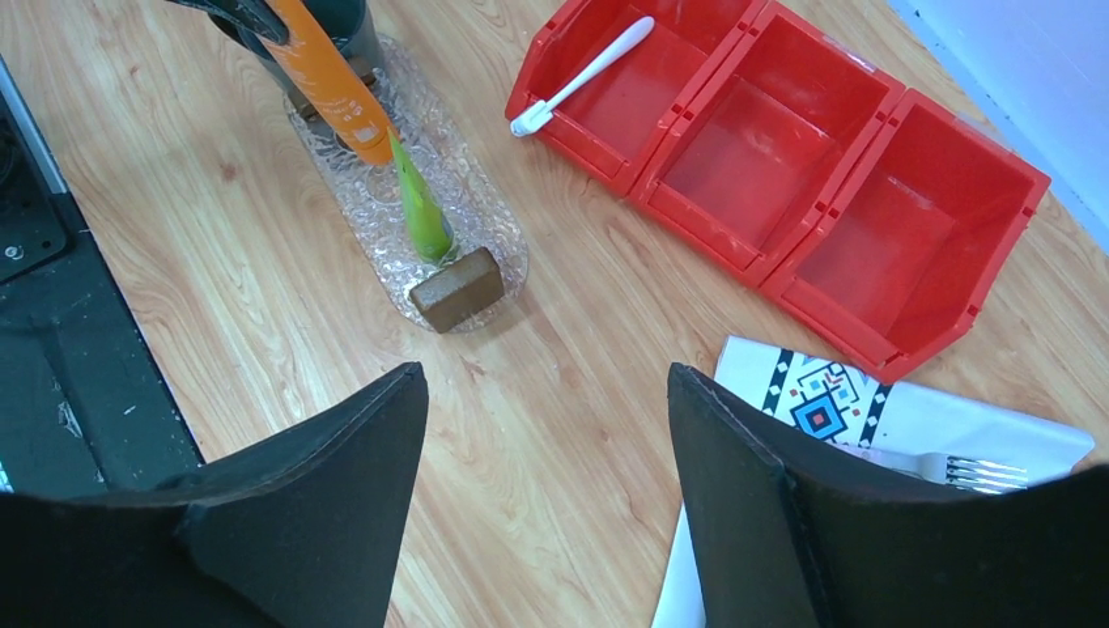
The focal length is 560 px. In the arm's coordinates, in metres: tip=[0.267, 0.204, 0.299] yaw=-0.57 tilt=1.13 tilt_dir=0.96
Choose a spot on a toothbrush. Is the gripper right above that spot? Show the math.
Toothbrush: at (586, 72)
Spot straight below the gripper: (520, 429)
Offset right in the picture ≈ 0.052 m
Offset up in the picture ≈ 0.277 m
Picture right, in the arm's axes = (cos(yaw), sin(yaw)) = (cos(-0.57), sin(-0.57)) = (0.842, -0.540)
Picture up, in the arm's axes = (-sin(yaw), cos(yaw)) = (0.540, 0.842)
Move = offset right × picture right + offset up × picture up = 0.052 × (0.842, -0.540) + 0.277 × (0.540, 0.842) = (0.193, 0.205) m
New position = tip + move = (0.267, 0.204) + (0.193, 0.205) = (0.460, 0.409) m
Distance to move = √(0.193² + 0.205²) = 0.282 m
Lined up (within 0.02 m)? 0.282 ≥ 0.02, so no
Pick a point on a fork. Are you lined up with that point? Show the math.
Fork: at (971, 466)
Spot straight below the gripper: (520, 429)
Offset right in the picture ≈ 0.338 m
Offset up in the picture ≈ -0.032 m
Picture right, in the arm's axes = (cos(yaw), sin(yaw)) = (cos(-0.57), sin(-0.57)) = (0.842, -0.540)
Picture up, in the arm's axes = (-sin(yaw), cos(yaw)) = (0.540, 0.842)
Move = offset right × picture right + offset up × picture up = 0.338 × (0.842, -0.540) + (-0.032) × (0.540, 0.842) = (0.267, -0.209) m
New position = tip + move = (0.267, 0.204) + (0.267, -0.209) = (0.534, -0.005) m
Distance to move = √(0.267² + (-0.209)²) = 0.339 m
Lined up (within 0.02 m)? 0.339 ≥ 0.02, so no
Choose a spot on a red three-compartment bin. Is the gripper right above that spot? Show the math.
Red three-compartment bin: at (798, 175)
Spot straight below the gripper: (520, 429)
Offset right in the picture ≈ 0.235 m
Offset up in the picture ≈ 0.208 m
Picture right, in the arm's axes = (cos(yaw), sin(yaw)) = (cos(-0.57), sin(-0.57)) = (0.842, -0.540)
Picture up, in the arm's axes = (-sin(yaw), cos(yaw)) = (0.540, 0.842)
Move = offset right × picture right + offset up × picture up = 0.235 × (0.842, -0.540) + 0.208 × (0.540, 0.842) = (0.310, 0.048) m
New position = tip + move = (0.267, 0.204) + (0.310, 0.048) = (0.577, 0.252) m
Distance to move = √(0.310² + 0.048²) = 0.314 m
Lined up (within 0.02 m)? 0.314 ≥ 0.02, so no
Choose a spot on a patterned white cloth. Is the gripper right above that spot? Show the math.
Patterned white cloth: at (837, 406)
Spot straight below the gripper: (520, 429)
Offset right in the picture ≈ 0.240 m
Offset up in the picture ≈ 0.014 m
Picture right, in the arm's axes = (cos(yaw), sin(yaw)) = (cos(-0.57), sin(-0.57)) = (0.842, -0.540)
Picture up, in the arm's axes = (-sin(yaw), cos(yaw)) = (0.540, 0.842)
Move = offset right × picture right + offset up × picture up = 0.240 × (0.842, -0.540) + 0.014 × (0.540, 0.842) = (0.210, -0.118) m
New position = tip + move = (0.267, 0.204) + (0.210, -0.118) = (0.477, 0.086) m
Distance to move = √(0.210² + (-0.118)²) = 0.241 m
Lined up (within 0.02 m)? 0.241 ≥ 0.02, so no
